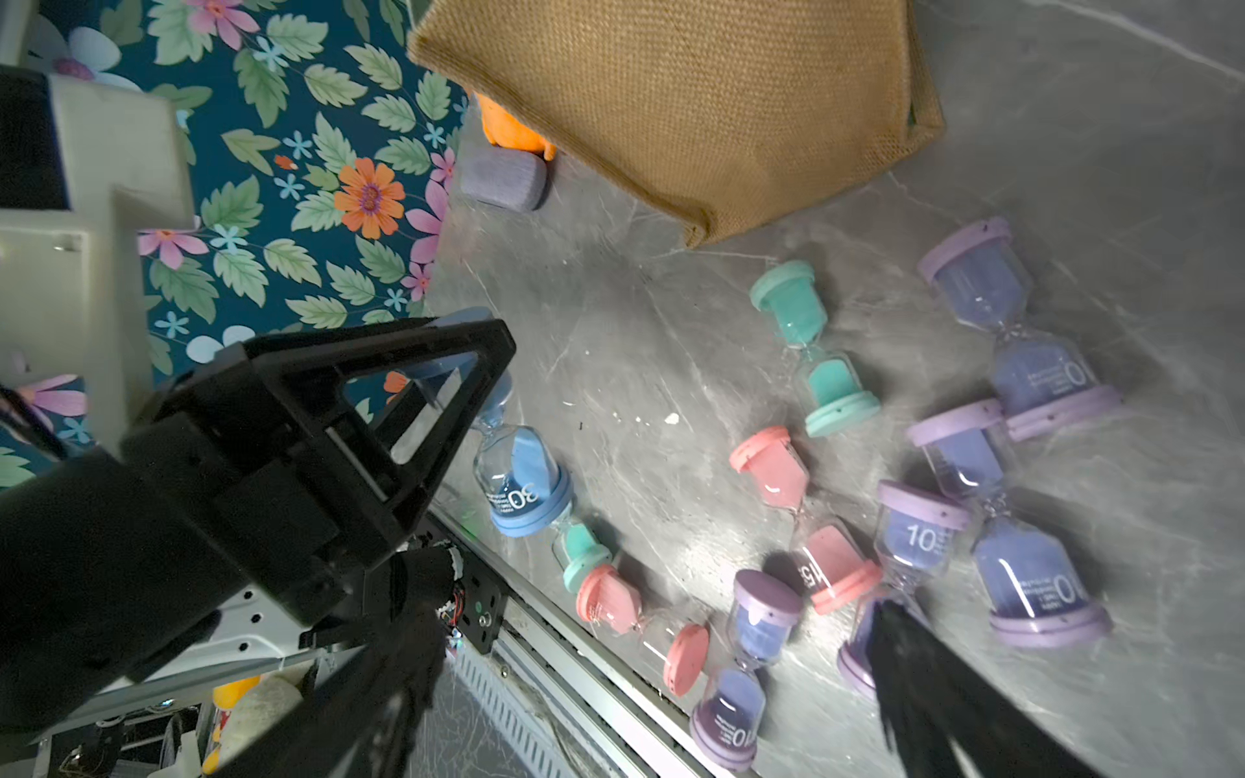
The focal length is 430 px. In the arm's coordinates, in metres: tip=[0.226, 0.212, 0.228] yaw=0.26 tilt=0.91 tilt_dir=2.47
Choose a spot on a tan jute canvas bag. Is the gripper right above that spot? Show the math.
Tan jute canvas bag: pixel (733, 106)
Where the gripper would land: (866, 538)
Error right in the image ≈ -0.017 m
Error up in the image ≈ 0.206 m
Image right, in the arm's axes = (cos(yaw), sin(yaw)) = (cos(0.26), sin(0.26)) = (0.966, 0.257)
Image up, in the arm's axes = (-sin(yaw), cos(yaw)) = (-0.257, 0.966)
Move = error right × image right + error up × image up = -0.017 × (0.966, 0.257) + 0.206 × (-0.257, 0.966) = (-0.069, 0.195) m
New position = tip + move = (0.226, 0.212) + (-0.069, 0.195) = (0.157, 0.407) m
Length of the move = √((-0.069)² + 0.195²) = 0.207 m
Lined up (within 0.02 m)? 0.207 ≥ 0.02, so no
